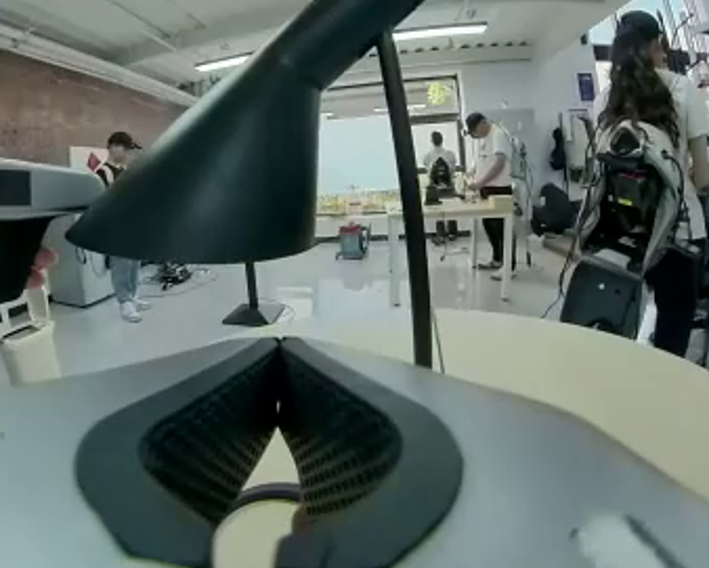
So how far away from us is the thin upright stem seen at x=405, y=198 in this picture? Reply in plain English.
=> The thin upright stem seen at x=405, y=198 lies at roughly 0.5ft from the camera.
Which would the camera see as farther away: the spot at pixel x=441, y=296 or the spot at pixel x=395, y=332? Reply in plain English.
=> When the spot at pixel x=441, y=296 and the spot at pixel x=395, y=332 are compared by camera distance, the farther is the spot at pixel x=441, y=296.
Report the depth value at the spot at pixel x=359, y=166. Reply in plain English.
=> The distance from the camera to the spot at pixel x=359, y=166 is 14.3ft.
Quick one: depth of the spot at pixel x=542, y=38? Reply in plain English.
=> Along the camera's viewing axis, the spot at pixel x=542, y=38 is 10.1ft out.
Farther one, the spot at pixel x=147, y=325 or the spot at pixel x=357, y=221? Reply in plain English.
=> Of the spot at pixel x=147, y=325 and the spot at pixel x=357, y=221, the more remote from the camera is the spot at pixel x=357, y=221.
